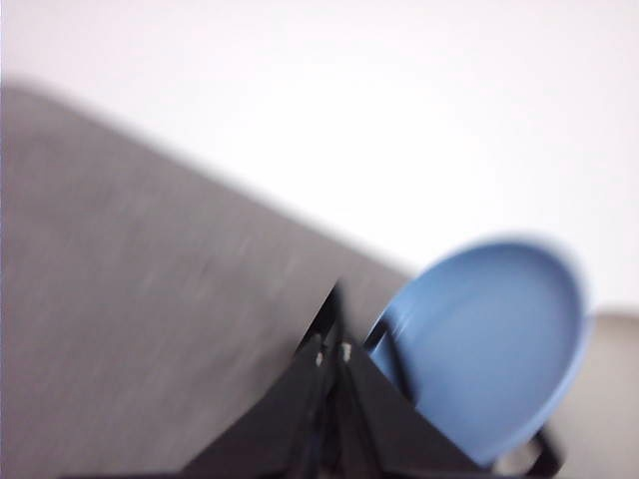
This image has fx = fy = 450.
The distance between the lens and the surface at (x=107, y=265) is 39.0cm.
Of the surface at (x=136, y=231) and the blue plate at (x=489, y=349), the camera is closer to the blue plate at (x=489, y=349).
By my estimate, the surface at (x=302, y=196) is 74.9cm from the camera.
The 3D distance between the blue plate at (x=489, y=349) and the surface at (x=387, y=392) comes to 29.0cm.
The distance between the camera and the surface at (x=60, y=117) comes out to 62.6cm.
